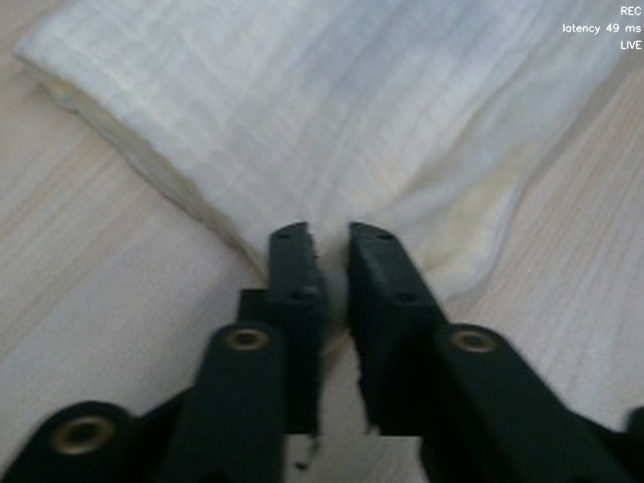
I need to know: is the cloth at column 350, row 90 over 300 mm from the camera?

nope

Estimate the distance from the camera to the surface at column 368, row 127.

124 mm

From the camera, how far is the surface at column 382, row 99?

129 mm

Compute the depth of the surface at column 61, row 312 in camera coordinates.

119 mm

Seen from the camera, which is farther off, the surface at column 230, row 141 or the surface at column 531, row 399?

the surface at column 230, row 141

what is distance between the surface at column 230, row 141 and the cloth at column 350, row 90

36 mm

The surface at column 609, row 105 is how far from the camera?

149 mm

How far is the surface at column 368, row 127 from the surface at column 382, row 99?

11 mm

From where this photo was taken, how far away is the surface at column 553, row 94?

144 mm

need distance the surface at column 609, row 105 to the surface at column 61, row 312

166 mm

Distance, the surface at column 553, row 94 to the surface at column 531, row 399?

112 mm

